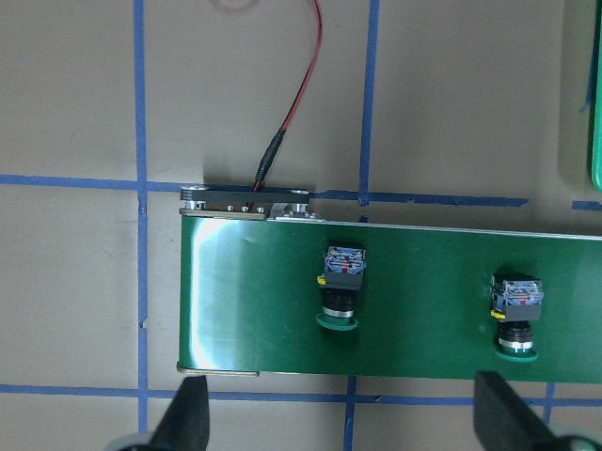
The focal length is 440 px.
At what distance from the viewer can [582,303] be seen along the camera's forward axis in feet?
1.419

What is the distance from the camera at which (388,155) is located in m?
0.473

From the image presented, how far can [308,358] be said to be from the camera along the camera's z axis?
1.403ft

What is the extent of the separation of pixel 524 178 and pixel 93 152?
1.533 feet

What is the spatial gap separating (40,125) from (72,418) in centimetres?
33.1

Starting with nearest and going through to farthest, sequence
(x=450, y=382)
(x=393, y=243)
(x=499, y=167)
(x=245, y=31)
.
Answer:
(x=393, y=243) < (x=245, y=31) < (x=499, y=167) < (x=450, y=382)

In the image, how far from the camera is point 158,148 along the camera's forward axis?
0.462m

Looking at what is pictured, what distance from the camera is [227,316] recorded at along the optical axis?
41.9cm

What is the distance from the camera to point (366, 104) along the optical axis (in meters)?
0.464

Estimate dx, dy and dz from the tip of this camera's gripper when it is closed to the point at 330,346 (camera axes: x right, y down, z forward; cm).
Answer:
(1.4, 5.9, 26.7)

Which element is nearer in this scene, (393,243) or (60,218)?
(393,243)

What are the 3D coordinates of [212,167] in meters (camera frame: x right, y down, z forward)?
(-0.098, -0.064, 0.467)

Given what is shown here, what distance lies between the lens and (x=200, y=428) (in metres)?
0.136

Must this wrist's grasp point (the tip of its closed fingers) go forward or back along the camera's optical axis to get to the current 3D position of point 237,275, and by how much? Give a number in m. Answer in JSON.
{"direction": "forward", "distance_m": 0.254}

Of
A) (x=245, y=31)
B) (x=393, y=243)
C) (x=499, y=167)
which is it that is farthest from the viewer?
(x=499, y=167)

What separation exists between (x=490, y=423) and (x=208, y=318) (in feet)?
1.063

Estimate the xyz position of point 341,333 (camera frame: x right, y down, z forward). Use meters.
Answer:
(0.037, 0.103, 0.426)

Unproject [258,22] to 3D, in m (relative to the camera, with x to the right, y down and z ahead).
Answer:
(-0.047, -0.211, 0.448)

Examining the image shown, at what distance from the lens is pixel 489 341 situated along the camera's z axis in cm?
43.4

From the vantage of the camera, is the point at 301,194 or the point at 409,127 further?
the point at 409,127

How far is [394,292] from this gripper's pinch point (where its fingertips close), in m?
0.274

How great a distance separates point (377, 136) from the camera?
0.470 meters

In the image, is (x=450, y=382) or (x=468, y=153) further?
(x=450, y=382)

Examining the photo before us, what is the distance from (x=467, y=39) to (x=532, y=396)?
1.371 feet

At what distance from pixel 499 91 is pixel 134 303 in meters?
0.461

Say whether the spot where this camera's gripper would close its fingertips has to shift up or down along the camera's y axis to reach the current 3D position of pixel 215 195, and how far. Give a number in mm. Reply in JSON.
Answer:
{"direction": "up", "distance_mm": 87}

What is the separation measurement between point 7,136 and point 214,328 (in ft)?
0.975
